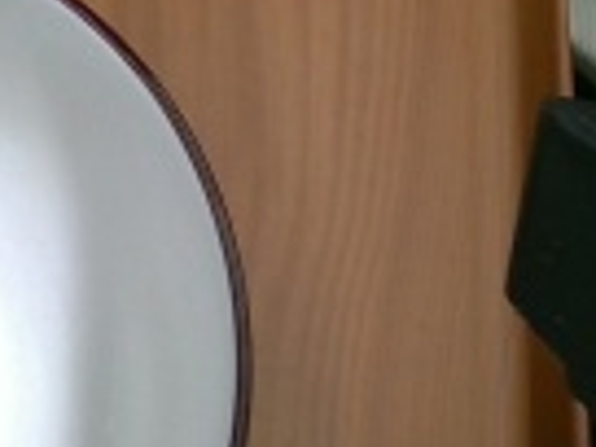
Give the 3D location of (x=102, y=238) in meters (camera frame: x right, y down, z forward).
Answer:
(-0.029, 0.002, 0.137)

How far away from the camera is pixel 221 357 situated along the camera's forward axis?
0.12 metres

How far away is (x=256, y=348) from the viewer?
0.597 ft

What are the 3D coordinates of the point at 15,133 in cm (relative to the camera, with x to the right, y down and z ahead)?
(-4.2, -1.3, 13.5)

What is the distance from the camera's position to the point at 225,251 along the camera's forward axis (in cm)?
11.8

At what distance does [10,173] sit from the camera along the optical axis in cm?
14.0

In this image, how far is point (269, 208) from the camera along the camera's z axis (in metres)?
0.19

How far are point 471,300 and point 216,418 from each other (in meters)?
0.09

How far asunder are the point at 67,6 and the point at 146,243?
33 millimetres

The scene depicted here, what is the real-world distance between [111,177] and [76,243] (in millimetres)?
16

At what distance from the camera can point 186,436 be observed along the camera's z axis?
4.86 inches

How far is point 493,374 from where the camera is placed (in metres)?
0.19

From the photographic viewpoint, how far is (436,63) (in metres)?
0.21

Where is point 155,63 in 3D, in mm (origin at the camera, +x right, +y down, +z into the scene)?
(-29, -33, 192)

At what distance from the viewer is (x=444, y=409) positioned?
0.621 feet

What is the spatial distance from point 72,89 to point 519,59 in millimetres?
119
